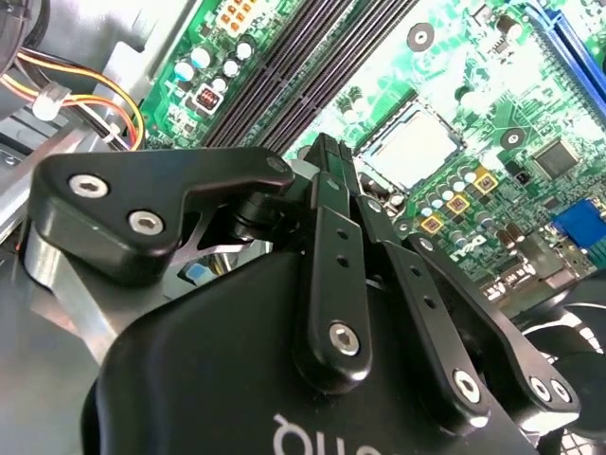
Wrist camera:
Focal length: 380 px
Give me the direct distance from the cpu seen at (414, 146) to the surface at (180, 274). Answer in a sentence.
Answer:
The actual distance between the cpu seen at (414, 146) and the surface at (180, 274) is close to 6.9 inches.
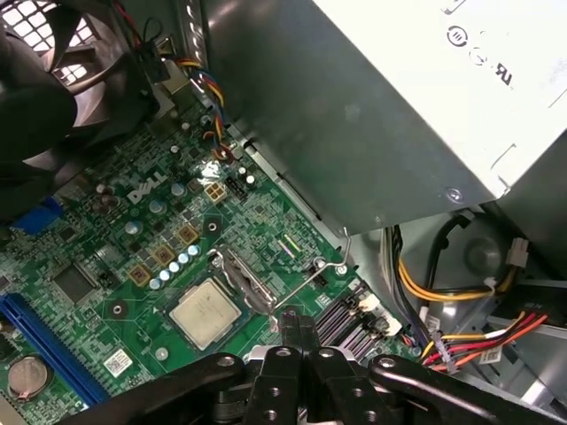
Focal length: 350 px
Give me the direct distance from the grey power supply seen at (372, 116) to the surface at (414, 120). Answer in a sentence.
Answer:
The actual distance between the grey power supply seen at (372, 116) and the surface at (414, 120) is close to 0.7 inches.
